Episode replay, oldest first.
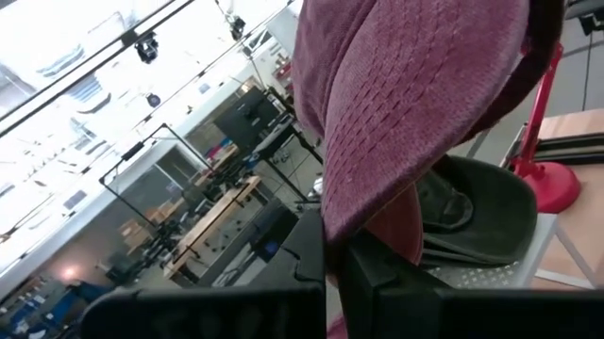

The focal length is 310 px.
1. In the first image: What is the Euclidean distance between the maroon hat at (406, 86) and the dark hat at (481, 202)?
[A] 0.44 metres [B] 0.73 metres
[A] 0.44 metres
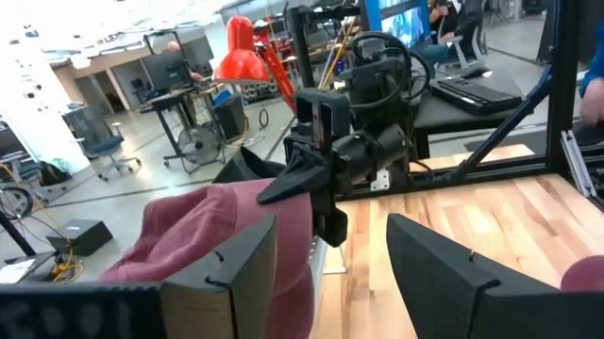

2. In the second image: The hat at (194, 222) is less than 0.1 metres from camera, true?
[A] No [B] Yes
[A] No
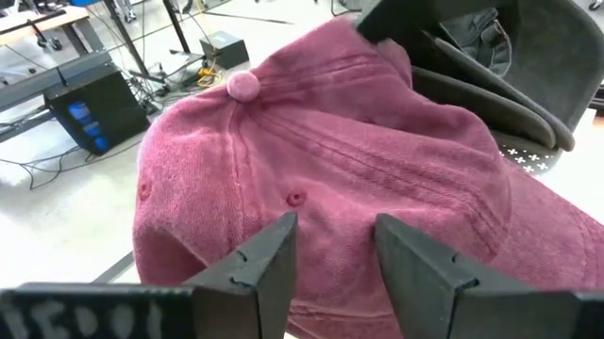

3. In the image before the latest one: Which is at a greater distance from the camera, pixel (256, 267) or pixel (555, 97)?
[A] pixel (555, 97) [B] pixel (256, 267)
[A] pixel (555, 97)
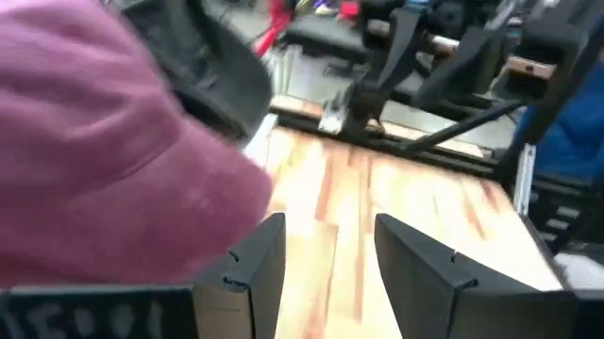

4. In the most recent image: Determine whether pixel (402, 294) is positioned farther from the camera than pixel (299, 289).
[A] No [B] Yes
[A] No
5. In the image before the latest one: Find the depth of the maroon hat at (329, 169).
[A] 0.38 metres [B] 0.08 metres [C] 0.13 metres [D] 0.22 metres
[C] 0.13 metres
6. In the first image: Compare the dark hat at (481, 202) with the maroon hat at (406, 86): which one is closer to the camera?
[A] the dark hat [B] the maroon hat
[B] the maroon hat
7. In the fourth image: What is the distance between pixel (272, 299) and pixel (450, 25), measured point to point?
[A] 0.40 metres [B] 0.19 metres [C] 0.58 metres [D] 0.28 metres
[D] 0.28 metres
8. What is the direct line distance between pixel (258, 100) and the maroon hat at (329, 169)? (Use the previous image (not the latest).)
0.05 metres.
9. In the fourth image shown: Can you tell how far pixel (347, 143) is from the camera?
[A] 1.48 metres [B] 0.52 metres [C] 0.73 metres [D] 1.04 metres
[C] 0.73 metres
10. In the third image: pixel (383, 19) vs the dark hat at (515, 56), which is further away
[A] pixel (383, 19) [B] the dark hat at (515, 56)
[B] the dark hat at (515, 56)
